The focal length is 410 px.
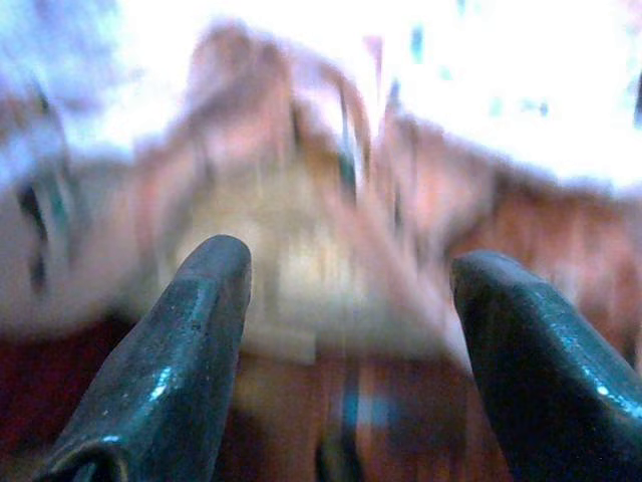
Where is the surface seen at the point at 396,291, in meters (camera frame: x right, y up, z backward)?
(0.056, -0.039, -0.299)

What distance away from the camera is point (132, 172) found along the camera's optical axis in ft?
0.913

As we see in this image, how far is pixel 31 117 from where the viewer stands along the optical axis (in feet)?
0.916

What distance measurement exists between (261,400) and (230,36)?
73.7cm

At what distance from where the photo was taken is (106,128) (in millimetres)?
262

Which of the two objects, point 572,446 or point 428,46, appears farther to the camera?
point 428,46

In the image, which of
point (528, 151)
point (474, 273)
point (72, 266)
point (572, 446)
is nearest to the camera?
point (572, 446)

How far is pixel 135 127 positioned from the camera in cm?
26.4

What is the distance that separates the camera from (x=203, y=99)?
0.278 m

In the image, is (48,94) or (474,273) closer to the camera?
(474,273)

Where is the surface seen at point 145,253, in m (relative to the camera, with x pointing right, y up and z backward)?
(-0.135, -0.011, -0.311)

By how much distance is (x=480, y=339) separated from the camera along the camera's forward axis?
8.3cm

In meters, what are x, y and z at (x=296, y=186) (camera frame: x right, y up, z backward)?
(-0.018, 0.040, -0.303)

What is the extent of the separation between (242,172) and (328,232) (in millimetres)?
79

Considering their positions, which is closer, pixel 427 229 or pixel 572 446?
pixel 572 446

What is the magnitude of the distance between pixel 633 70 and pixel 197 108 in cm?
31.6

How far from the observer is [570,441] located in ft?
0.188

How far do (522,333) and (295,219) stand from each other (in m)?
0.250

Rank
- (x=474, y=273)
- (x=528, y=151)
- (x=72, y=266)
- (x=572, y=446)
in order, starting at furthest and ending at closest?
(x=72, y=266) → (x=528, y=151) → (x=474, y=273) → (x=572, y=446)

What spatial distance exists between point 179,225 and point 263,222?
65mm

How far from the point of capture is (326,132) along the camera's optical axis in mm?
270

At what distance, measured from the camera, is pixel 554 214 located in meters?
0.272

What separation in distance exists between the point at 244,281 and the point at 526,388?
0.060m
